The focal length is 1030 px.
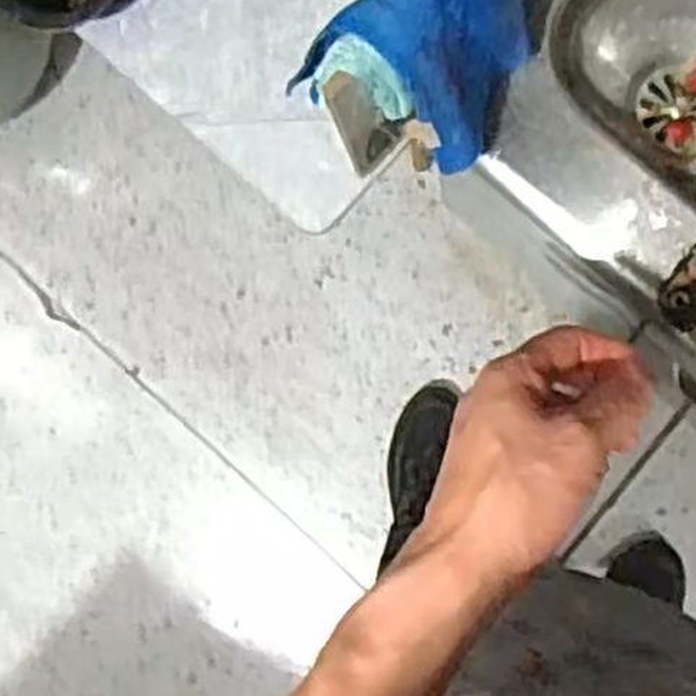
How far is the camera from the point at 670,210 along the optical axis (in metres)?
0.568

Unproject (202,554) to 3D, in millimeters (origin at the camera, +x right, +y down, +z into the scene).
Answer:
(-181, 257, 1407)

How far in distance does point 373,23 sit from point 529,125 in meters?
0.159

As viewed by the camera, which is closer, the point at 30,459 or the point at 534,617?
the point at 534,617

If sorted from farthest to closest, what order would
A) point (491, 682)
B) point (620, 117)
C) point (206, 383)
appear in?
point (206, 383)
point (620, 117)
point (491, 682)

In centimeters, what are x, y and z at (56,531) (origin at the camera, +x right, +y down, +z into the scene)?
(-36.5, 22.5, 141.3)

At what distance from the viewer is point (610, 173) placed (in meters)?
0.574

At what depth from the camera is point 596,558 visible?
1309mm

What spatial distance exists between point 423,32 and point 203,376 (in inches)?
38.96

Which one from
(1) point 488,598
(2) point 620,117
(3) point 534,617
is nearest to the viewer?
(1) point 488,598

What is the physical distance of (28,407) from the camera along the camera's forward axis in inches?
55.89

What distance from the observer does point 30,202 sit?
1447 millimetres

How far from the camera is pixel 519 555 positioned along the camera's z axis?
421mm

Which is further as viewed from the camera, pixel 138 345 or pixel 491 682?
pixel 138 345

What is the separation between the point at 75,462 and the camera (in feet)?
4.623

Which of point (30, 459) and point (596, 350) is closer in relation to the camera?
point (596, 350)

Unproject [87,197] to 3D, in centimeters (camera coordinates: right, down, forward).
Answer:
(-35.2, -20.9, 143.3)

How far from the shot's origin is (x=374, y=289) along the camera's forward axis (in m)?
1.387

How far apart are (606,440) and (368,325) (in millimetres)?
962

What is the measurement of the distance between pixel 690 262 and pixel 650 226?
1.20 inches

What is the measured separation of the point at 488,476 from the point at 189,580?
1.042 metres

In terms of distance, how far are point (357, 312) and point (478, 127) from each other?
2.805 feet

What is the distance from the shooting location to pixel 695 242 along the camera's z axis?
0.562 metres
